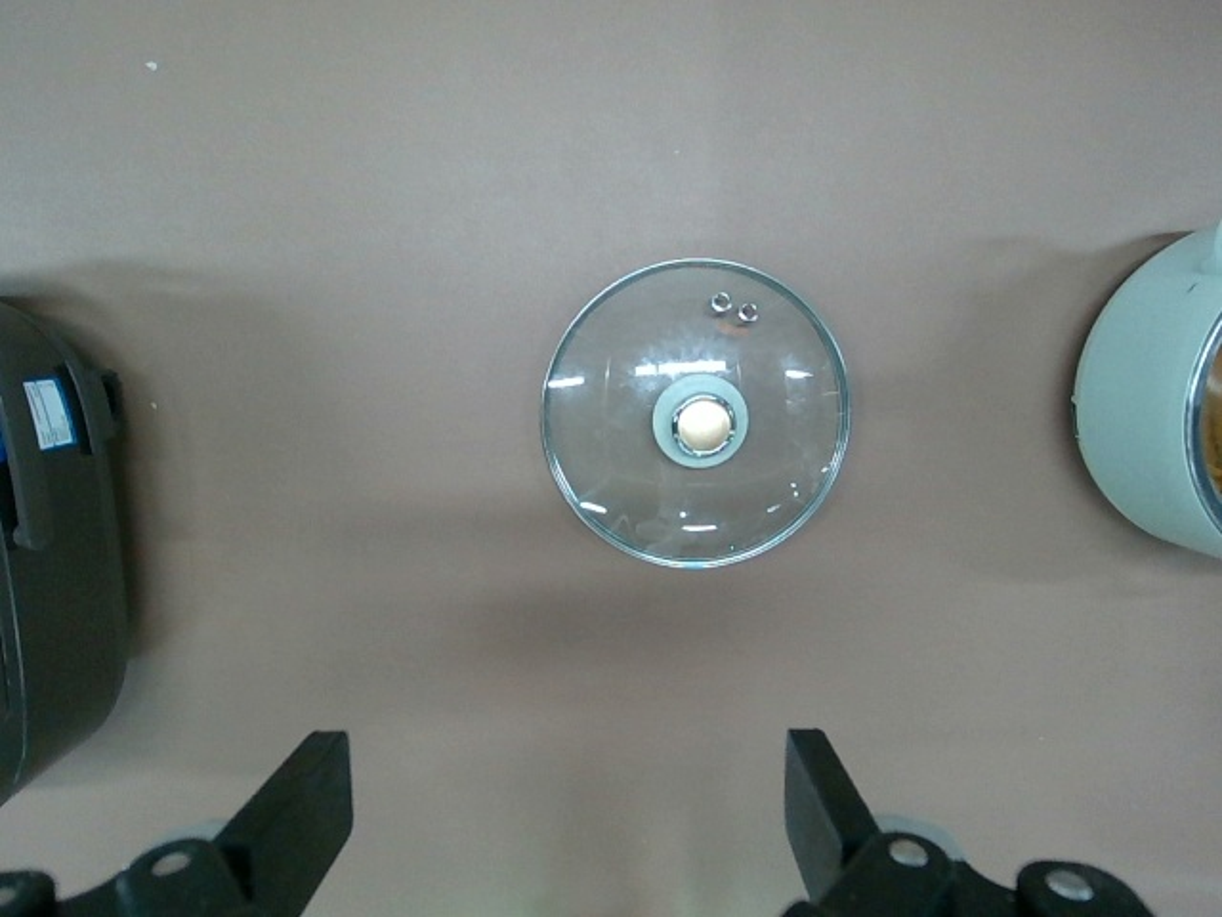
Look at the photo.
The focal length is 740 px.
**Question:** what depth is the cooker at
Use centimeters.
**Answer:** 47.0

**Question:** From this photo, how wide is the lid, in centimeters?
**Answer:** 23.6

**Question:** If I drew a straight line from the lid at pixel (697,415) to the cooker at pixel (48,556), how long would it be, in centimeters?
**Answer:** 43.8

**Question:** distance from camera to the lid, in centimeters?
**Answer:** 53.5

